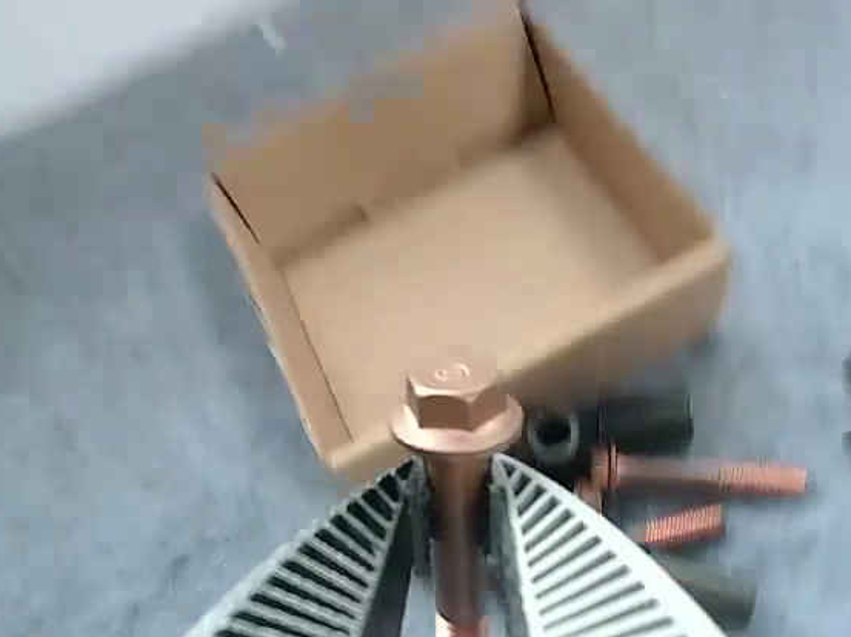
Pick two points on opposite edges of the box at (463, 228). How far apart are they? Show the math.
Real span ≈ 15.8 cm
Endpoints: (261, 322), (641, 147)
Apparent span = √((641 − 261)² + (322 − 147)²) = 418 px
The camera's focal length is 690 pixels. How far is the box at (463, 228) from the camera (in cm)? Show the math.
Distance from the camera = focal length × real span ÷ apparent span = 690 × 15.8 ÷ 418 = 26.1 cm
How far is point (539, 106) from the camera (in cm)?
32.6
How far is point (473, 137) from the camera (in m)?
0.32
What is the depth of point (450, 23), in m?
0.37
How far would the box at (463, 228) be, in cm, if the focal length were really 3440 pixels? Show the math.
Distance from the camera = focal length × real span ÷ apparent span = 3440 × 15.8 ÷ 418 = 130.0 cm
